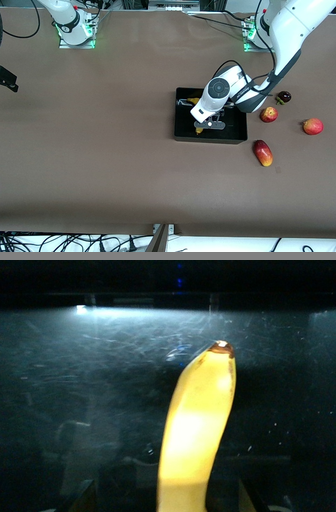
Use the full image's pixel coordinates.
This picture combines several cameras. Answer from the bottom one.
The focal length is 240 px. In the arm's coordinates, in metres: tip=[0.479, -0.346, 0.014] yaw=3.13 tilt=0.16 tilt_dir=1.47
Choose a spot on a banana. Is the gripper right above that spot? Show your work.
Banana: pixel (194, 427)
Going straight down, the gripper lands at: (169, 484)
Gap right in the image ≈ 0.017 m
Gap up in the image ≈ 0.047 m
Image right, in the arm's axes = (cos(yaw), sin(yaw)) = (cos(3.13), sin(3.13)) = (-1.000, 0.012)
Image up, in the arm's axes = (-sin(yaw), cos(yaw)) = (-0.012, -1.000)
Move = gap right · image right + gap up · image up = 0.017 · (-1.000, 0.012) + 0.047 · (-0.012, -1.000) = (-0.018, -0.047) m
Target = tip + move = (0.479, -0.346) + (-0.018, -0.047) = (0.461, -0.393) m
Distance to move = √((-0.018)² + (-0.047)²) = 0.050 m
Lined up (within 0.02 m)? 0.050 ≥ 0.02, so no
